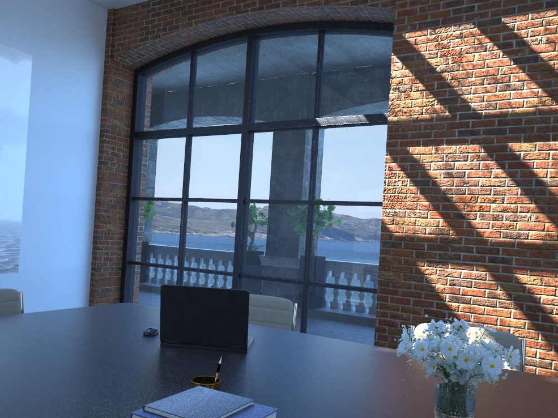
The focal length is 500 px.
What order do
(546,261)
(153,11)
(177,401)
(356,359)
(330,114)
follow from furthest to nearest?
(153,11)
(330,114)
(546,261)
(356,359)
(177,401)

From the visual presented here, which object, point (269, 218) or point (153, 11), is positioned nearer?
point (269, 218)

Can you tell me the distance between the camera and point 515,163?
382 cm

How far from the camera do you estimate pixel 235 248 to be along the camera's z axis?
5.59 metres

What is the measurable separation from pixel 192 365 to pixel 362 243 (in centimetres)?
320

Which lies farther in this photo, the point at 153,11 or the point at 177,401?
the point at 153,11

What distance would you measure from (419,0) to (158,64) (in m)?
3.40

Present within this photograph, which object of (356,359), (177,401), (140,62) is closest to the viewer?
(177,401)

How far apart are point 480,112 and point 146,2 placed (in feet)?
13.5

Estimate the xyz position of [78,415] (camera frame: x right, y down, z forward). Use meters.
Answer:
(-0.55, 0.56, 1.34)

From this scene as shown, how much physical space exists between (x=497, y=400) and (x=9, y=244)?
5093mm

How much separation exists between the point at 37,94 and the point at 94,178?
116cm

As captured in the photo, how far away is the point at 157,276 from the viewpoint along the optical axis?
6260 millimetres

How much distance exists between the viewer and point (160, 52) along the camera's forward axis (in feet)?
20.6

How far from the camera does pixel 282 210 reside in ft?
17.7

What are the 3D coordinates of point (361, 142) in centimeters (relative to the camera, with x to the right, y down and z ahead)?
(81, -65, 499)

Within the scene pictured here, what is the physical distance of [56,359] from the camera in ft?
6.14

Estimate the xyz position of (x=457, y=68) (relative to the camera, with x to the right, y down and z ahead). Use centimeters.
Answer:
(143, -113, 410)

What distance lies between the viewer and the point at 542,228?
145 inches

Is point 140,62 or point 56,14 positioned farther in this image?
point 140,62

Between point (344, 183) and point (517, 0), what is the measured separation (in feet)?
6.88

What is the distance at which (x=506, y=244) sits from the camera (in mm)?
3801

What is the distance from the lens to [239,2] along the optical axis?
17.5 ft
